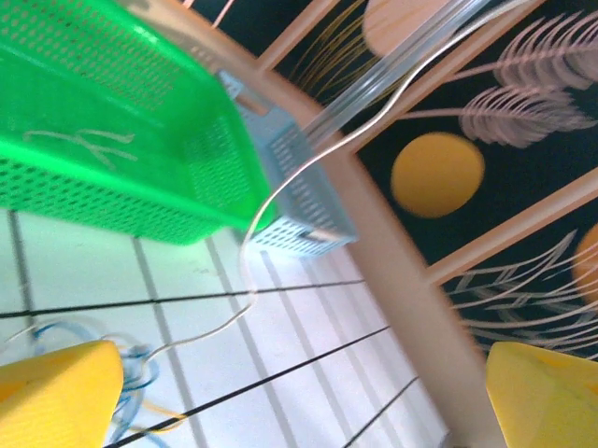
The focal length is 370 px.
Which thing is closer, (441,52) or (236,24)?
(236,24)

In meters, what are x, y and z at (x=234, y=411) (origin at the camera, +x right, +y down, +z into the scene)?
(-0.057, 0.166, 0.330)

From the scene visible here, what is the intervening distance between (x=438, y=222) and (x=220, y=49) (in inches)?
20.65

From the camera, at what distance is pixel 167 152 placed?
1.548 ft

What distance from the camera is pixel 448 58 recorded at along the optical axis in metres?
0.766

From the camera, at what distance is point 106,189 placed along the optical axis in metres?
0.266

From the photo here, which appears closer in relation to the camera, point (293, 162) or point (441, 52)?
point (293, 162)

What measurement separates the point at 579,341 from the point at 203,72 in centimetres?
72.1

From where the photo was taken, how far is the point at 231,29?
58.8cm

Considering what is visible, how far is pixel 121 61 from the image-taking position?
16.53 inches

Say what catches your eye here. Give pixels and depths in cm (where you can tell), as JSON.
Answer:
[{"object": "cables", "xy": [138, 366]}, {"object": "green basket", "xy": [112, 140], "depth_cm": 40.4}]

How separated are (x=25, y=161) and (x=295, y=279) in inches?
15.35

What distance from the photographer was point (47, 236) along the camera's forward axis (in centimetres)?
29.0

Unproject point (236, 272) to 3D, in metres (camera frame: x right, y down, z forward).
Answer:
(-0.073, 0.056, 0.450)

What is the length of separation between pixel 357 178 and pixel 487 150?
0.895 ft

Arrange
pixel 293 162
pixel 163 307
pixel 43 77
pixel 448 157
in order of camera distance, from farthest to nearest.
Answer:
pixel 448 157
pixel 293 162
pixel 43 77
pixel 163 307

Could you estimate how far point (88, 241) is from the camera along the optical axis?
0.315 m

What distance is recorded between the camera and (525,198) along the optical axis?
26.43 inches
